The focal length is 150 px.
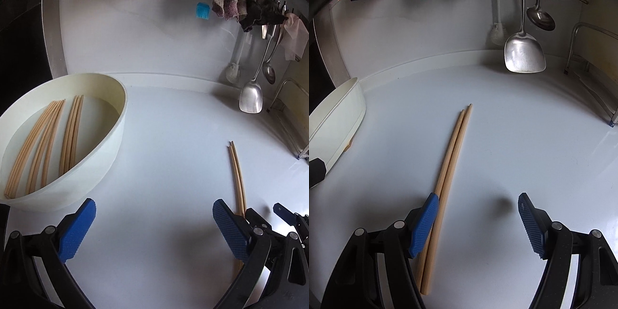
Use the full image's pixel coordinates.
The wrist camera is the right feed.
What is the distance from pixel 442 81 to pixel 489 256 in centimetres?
30.7

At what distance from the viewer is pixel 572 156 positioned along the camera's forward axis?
139mm

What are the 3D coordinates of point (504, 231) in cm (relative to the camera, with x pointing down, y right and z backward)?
(6.6, 3.4, -10.8)

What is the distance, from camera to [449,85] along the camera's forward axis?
26.8 centimetres

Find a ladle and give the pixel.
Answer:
(540, 17)

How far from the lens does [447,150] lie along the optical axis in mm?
168

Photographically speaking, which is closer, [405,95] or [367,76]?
[405,95]

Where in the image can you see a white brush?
(498, 33)

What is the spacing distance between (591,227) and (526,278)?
0.082 metres

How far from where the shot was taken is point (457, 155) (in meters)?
0.160

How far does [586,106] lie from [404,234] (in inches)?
12.81

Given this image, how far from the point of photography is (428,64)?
336 mm

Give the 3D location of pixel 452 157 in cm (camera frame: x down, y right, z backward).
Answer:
(0.3, -1.2, -15.6)

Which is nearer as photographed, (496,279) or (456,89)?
(496,279)

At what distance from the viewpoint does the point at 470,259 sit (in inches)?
3.87

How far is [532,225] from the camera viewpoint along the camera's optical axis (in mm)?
76

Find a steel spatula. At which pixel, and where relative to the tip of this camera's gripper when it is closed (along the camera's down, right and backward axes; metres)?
[522, 52], offset (-0.255, 0.100, -0.101)

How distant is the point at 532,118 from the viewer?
0.183m

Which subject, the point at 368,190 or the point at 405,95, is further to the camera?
the point at 405,95

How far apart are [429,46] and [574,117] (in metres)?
0.371
